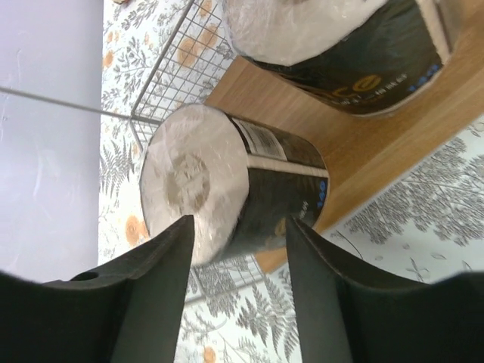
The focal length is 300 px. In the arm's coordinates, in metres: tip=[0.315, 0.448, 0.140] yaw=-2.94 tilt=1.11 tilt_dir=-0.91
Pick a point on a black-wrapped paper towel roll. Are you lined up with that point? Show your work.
Black-wrapped paper towel roll: at (231, 172)
Going straight down, the gripper lands at: (253, 222)
Gap right in the image ≈ -0.008 m
Gap up in the image ≈ 0.026 m
Image right, in the arm's axes = (cos(yaw), sin(yaw)) = (cos(-2.94), sin(-2.94)) = (-0.980, -0.200)
Image up, in the arm's axes = (-sin(yaw), cos(yaw)) = (0.200, -0.980)
Move = gap right * image right + gap up * image up = -0.008 * (-0.980, -0.200) + 0.026 * (0.200, -0.980) = (0.013, -0.024) m
New position = tip + move = (0.315, 0.448) + (0.013, -0.024) = (0.328, 0.424) m
Distance to move = sqrt(0.013^2 + (-0.024)^2) = 0.027 m
Lined up (within 0.02 m)? 0.027 >= 0.02, so no
